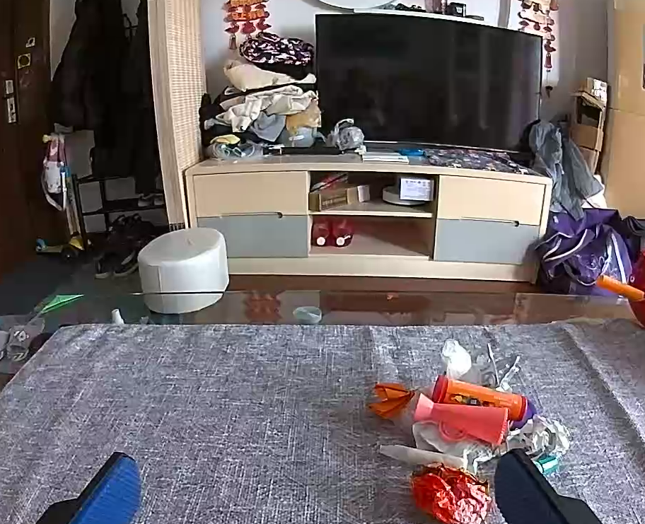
<question>Of point column 122, row 480 and point column 95, row 73, which one is farther from the camera?
(a) point column 122, row 480
(b) point column 95, row 73</question>
<answer>b</answer>
<question>Pick the nearer of point column 530, row 268 and point column 47, row 124.
(a) point column 530, row 268
(b) point column 47, row 124</question>
<answer>a</answer>
<question>depth of point column 281, row 141
(a) 0.89 m
(b) 1.88 m
(c) 1.30 m</question>
<answer>b</answer>
<question>Estimate the distance from the camera to point column 311, row 110.
(a) 1.86 m
(b) 2.79 m</question>
<answer>a</answer>
<question>What's the distance from my viewpoint to point column 442, row 103?
(a) 0.49 m
(b) 1.90 m
(c) 0.97 m</question>
<answer>b</answer>
<question>how far away is point column 122, row 480 from point column 442, row 103
(a) 3.96 m
(b) 7.59 m
(c) 2.07 m</question>
<answer>c</answer>
